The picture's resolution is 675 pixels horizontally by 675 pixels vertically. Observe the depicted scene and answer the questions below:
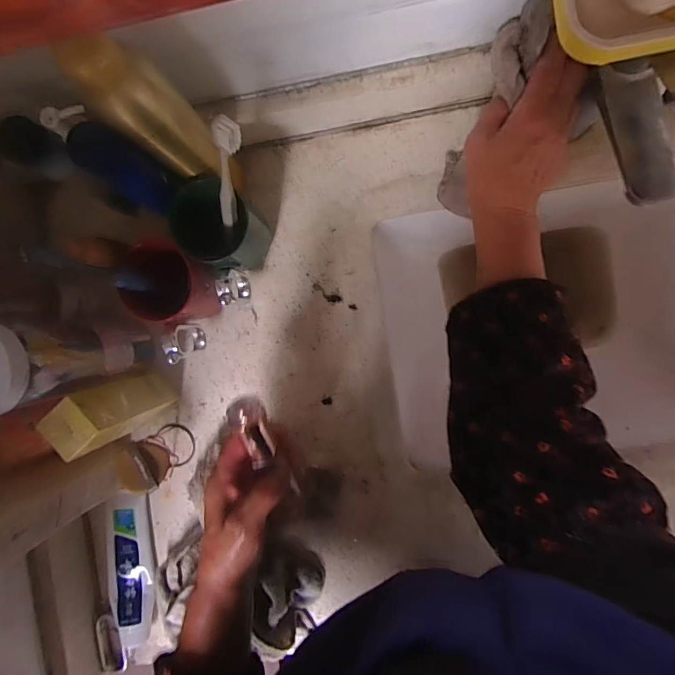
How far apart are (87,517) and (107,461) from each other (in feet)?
0.305

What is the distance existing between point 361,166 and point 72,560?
0.535 meters

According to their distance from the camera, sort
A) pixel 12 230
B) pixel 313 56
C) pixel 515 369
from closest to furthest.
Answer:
pixel 515 369, pixel 313 56, pixel 12 230

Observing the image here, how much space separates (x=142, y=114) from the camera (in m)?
0.295

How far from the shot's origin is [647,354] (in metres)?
0.543

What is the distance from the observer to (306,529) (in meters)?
0.482

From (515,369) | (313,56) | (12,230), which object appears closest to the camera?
(515,369)

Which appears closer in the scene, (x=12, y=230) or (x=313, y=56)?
(x=313, y=56)

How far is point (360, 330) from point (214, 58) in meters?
0.283

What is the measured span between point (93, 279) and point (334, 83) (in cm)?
31.6

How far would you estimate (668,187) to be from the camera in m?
0.319

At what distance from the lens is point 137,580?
19.34 inches

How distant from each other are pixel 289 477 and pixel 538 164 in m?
0.332

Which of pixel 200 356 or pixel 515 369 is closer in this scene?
pixel 515 369

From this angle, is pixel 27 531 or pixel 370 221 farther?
pixel 370 221

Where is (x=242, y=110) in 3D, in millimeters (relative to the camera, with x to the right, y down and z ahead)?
(-92, -219, 414)

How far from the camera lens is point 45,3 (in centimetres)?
12.2

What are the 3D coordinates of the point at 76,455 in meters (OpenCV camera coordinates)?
(-0.216, 0.098, 0.355)

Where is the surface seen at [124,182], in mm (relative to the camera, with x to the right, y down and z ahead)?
(-173, -126, 348)

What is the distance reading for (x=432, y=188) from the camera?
45.6cm

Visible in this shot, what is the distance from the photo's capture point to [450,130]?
1.482ft

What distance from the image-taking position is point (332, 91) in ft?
1.330

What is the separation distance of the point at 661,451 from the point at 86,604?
0.655 meters
